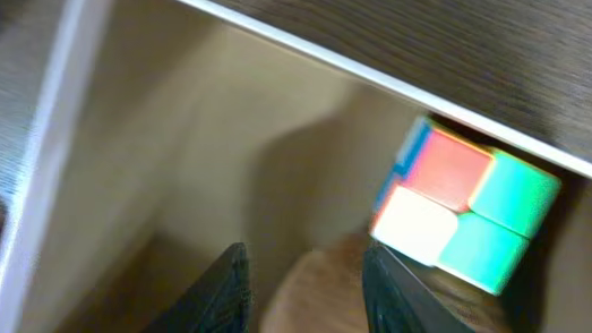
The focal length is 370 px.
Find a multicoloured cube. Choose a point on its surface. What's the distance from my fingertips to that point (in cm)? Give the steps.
Where the fingertips would meet: pixel (308, 262), depth: about 9.5 cm
Multicoloured cube: pixel (464, 202), depth: about 13.9 cm
Ahead = object depth - fingertip depth = 13.9 - 9.5 = 4.4 cm
Right of the fingertips: about 5.9 cm
Down from the fingertips: about -0.7 cm
Total distance = sqrt(ahead^2 + right^2 + down^2) = sqrt(4.4^2 + 5.9^2 + (-0.7)^2) = 7.4 cm
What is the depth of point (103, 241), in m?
0.177
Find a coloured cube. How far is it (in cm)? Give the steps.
Position in the image: (512, 201)
Edges: (487, 181), (547, 210)
Size in pixels = sqrt((547 - 487)^2 + (210 - 181)^2) = 67 px
Actual size: about 2.5 cm
Distance from the camera = focal length * actual size / size in pixels = 370 * 2.5 / 67 = 13.8 cm
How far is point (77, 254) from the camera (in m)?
0.163
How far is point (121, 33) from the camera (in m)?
0.130
